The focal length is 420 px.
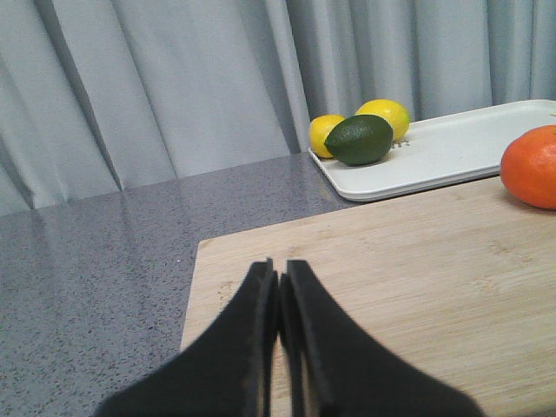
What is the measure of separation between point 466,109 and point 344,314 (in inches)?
28.43

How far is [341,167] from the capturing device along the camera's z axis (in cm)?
56.5

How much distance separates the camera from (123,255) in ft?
1.405

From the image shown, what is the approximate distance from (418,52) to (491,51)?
12.0 centimetres

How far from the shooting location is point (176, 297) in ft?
1.085

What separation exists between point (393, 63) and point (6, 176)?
0.622 meters

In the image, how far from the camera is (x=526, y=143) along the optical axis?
32.3cm

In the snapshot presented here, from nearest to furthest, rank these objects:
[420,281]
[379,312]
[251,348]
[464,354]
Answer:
[251,348], [464,354], [379,312], [420,281]

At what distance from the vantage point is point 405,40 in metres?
0.676

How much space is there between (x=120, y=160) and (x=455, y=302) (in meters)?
0.547

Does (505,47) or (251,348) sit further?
(505,47)

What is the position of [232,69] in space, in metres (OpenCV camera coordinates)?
(-0.069, -0.178, 0.637)

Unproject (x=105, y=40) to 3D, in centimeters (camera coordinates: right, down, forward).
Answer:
(-23.9, -20.5, 59.3)

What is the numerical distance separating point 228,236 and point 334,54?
0.402 m

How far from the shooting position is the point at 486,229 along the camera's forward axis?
0.312 m

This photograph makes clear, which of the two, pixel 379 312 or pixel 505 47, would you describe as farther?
pixel 505 47

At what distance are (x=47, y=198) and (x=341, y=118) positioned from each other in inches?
18.32

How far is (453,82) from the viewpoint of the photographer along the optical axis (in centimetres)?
71.0

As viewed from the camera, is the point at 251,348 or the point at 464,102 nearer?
the point at 251,348

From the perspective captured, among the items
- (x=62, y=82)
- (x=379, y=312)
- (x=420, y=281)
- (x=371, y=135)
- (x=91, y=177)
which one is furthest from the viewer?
(x=91, y=177)

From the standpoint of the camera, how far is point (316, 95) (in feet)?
2.299

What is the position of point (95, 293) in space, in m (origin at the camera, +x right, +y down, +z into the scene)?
(-0.155, 0.088, 0.365)

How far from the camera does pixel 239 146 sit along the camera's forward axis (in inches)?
26.68
